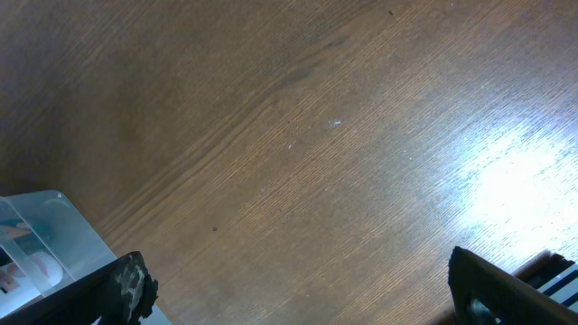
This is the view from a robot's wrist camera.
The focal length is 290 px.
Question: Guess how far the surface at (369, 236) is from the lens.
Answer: Approx. 32.3 centimetres.

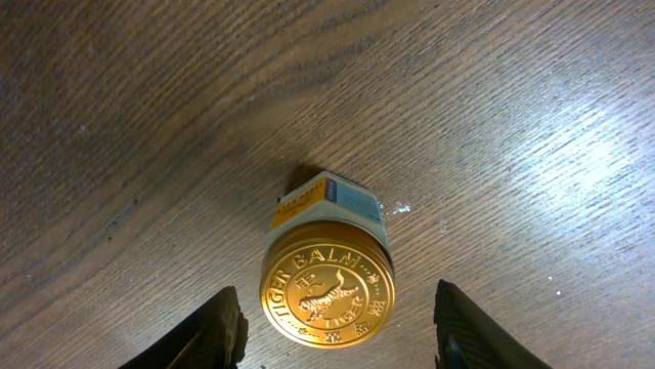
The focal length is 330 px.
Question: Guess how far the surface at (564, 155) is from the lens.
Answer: Approx. 12.9 centimetres.

